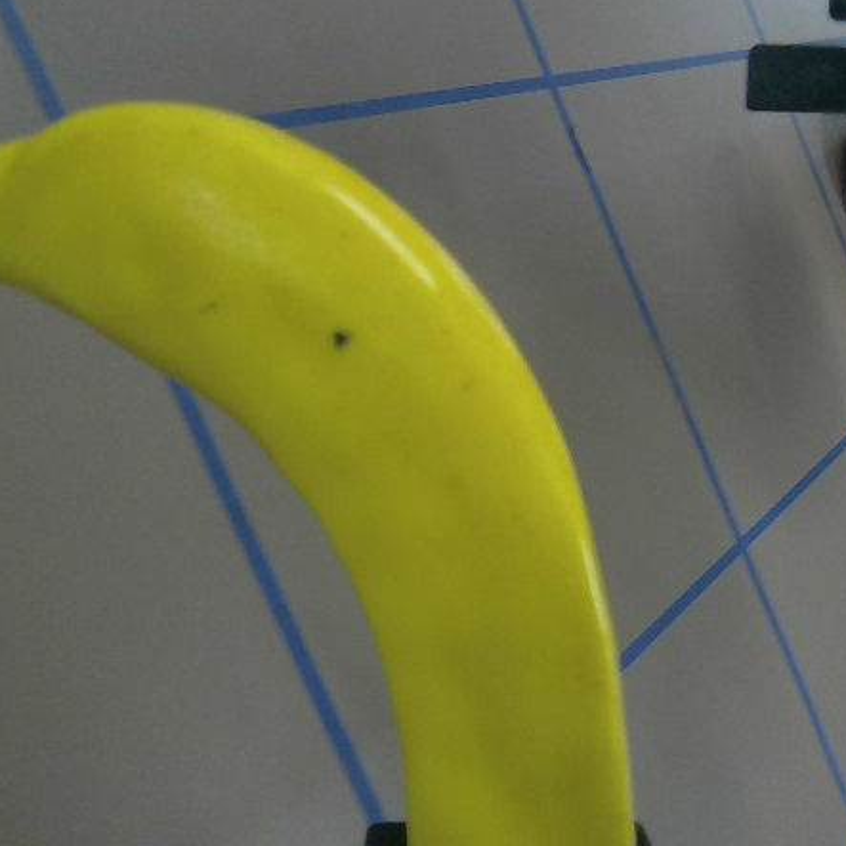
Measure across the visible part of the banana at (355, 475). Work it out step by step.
Physical size ≈ 14.6 cm
Endpoints: (16, 142), (625, 740)
Size in pixels = √((625 − 16)² + (740 − 142)²) = 854 px
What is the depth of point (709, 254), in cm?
75.2
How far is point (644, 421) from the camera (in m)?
0.642
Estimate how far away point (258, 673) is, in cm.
41.9
